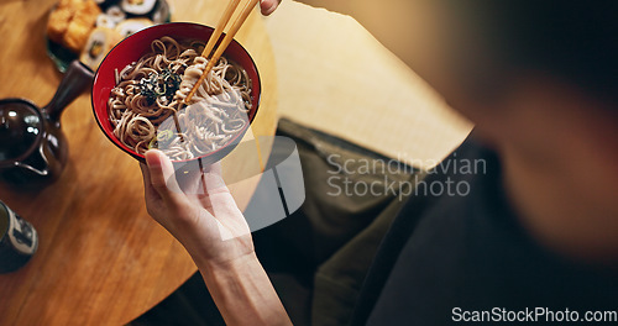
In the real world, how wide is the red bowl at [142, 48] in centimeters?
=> 14.7
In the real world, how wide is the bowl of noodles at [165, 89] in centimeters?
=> 15.0
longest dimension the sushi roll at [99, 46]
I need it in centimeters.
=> 4.7
